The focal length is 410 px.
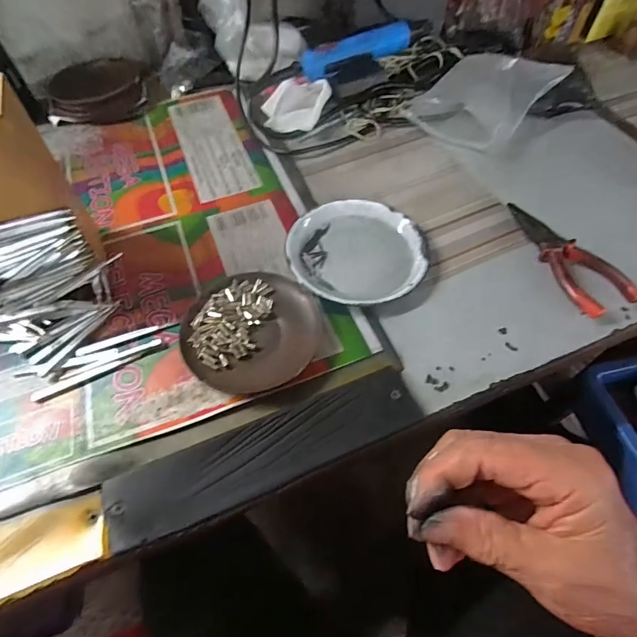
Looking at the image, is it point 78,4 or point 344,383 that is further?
point 78,4

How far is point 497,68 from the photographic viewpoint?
1.700ft

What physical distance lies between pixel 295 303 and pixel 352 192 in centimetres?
17.5

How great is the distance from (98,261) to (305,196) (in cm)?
22.1

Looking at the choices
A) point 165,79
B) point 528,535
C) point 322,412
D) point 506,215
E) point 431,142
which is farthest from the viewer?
point 165,79

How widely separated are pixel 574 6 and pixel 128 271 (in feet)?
2.301

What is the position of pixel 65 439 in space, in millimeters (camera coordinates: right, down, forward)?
(-190, 91, 307)

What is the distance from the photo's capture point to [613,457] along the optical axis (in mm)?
417

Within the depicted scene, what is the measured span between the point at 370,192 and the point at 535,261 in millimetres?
185

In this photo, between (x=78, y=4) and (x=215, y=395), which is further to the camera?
(x=78, y=4)

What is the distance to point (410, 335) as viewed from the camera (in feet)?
1.171

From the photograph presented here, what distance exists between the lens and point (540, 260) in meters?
0.396

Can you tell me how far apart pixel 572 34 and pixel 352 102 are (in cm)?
35.5

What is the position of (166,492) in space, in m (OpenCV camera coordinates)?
(-0.104, 0.119, 0.278)

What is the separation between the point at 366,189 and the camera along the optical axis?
1.512 ft

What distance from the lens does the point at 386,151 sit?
49.7cm

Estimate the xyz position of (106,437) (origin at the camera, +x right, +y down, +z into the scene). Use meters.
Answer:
(-0.159, 0.089, 0.307)

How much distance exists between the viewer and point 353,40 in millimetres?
525

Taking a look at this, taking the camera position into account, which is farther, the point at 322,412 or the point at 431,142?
the point at 431,142

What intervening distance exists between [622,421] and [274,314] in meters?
0.357

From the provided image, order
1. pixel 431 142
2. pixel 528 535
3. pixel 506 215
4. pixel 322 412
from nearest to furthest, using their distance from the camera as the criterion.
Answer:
pixel 528 535 < pixel 322 412 < pixel 506 215 < pixel 431 142

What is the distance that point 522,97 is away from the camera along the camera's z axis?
0.499 m

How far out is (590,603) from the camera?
16.2 cm
